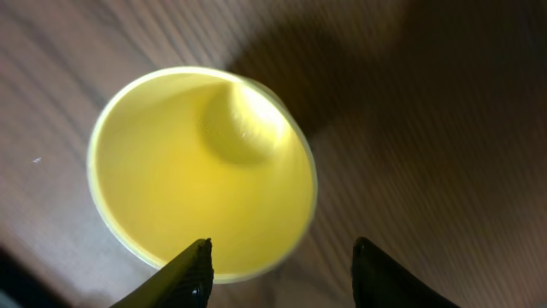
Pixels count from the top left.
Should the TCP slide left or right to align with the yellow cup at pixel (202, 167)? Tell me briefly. left
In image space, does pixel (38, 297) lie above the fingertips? No.
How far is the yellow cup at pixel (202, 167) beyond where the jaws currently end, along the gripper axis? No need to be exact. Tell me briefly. 6 centimeters in the pointing direction.
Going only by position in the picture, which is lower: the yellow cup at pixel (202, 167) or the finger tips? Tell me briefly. The finger tips are lower in the picture.
